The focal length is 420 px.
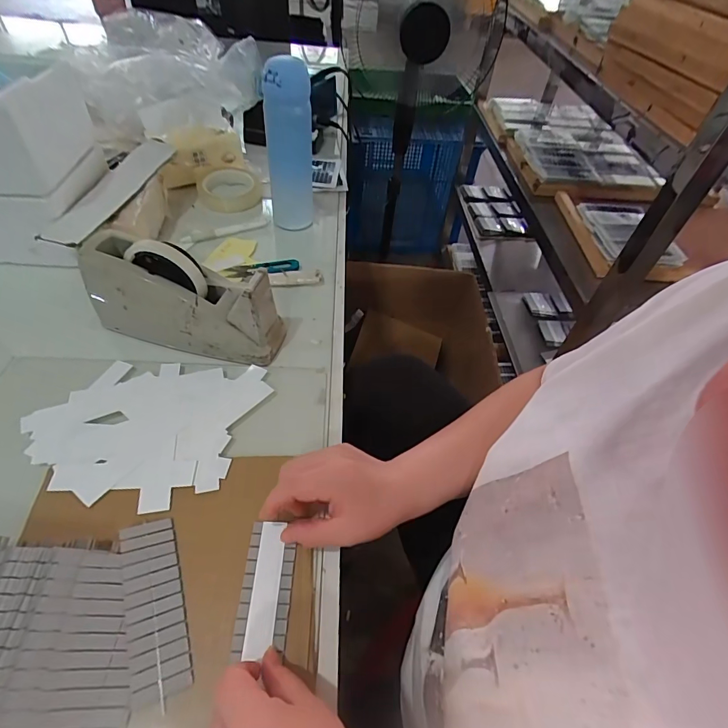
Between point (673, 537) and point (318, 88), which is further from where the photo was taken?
point (318, 88)

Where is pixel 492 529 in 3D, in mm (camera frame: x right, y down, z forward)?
(87, 113, 287)

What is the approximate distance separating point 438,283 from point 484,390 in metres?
0.388

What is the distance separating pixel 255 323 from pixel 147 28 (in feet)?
3.431

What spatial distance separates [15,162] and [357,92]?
1.229 m

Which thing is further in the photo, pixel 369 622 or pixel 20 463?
pixel 369 622

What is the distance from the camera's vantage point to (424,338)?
3.926ft

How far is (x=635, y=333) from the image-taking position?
0.263 metres

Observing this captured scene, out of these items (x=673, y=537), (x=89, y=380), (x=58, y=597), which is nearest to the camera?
(x=673, y=537)

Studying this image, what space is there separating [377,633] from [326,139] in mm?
1103

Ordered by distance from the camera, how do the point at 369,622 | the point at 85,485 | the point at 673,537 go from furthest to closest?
the point at 369,622
the point at 85,485
the point at 673,537

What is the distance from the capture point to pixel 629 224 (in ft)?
2.810

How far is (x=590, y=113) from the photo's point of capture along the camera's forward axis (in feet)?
4.315

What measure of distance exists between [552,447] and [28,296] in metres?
0.702

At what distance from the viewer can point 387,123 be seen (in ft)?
5.035

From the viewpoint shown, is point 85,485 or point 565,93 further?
point 565,93

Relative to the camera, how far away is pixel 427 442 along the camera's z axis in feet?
1.317

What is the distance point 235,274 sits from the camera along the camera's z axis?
1.975 feet

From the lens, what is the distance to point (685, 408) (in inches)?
8.80

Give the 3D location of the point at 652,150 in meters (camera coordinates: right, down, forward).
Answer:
(0.732, -0.540, 1.068)

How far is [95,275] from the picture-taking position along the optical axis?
1.508 feet

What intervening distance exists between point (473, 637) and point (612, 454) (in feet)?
0.471

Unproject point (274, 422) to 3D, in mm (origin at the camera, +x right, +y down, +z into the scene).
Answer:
(-96, 62, 448)
